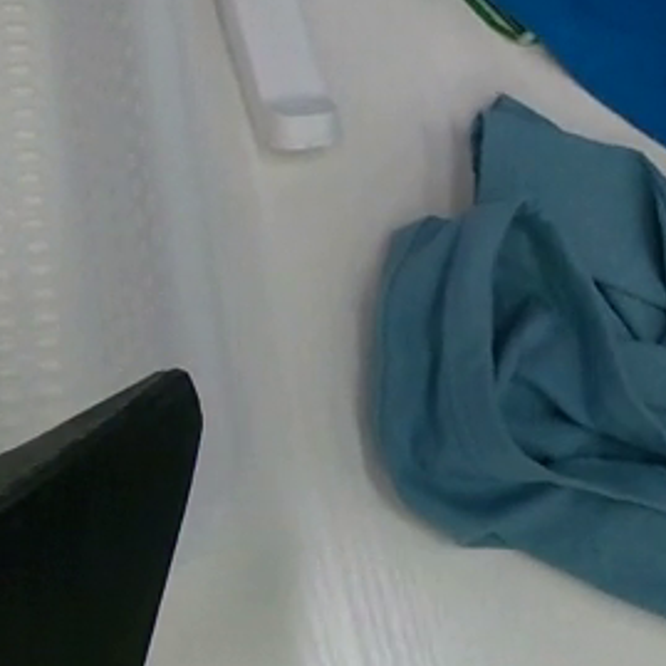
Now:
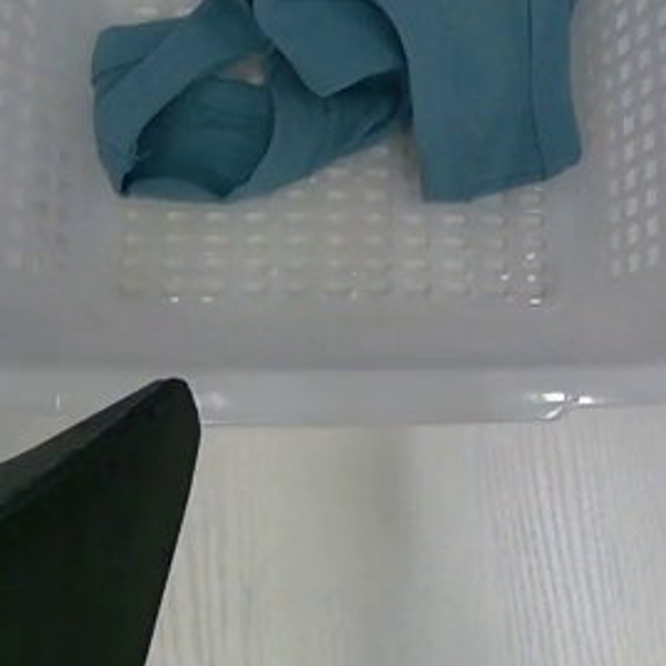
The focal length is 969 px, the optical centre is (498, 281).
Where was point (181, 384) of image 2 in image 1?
on the gripper
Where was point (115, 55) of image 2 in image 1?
out of view
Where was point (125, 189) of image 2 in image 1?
out of view
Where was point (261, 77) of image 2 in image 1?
out of view
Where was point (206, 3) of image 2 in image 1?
out of view
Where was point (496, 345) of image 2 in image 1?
hidden
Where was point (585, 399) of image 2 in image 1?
hidden
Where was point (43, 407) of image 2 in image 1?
out of view
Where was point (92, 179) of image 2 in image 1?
out of view
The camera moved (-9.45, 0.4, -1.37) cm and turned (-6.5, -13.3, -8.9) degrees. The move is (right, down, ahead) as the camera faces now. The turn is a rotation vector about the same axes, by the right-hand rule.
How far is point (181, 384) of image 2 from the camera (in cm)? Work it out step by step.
Same point in image 1: it moves with the camera, so can't triangulate
Depth by eye ≈ 14.5 cm
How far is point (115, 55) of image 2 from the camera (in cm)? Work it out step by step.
Same point in image 1: out of view, so can't triangulate
Depth by eye ≈ 36.4 cm
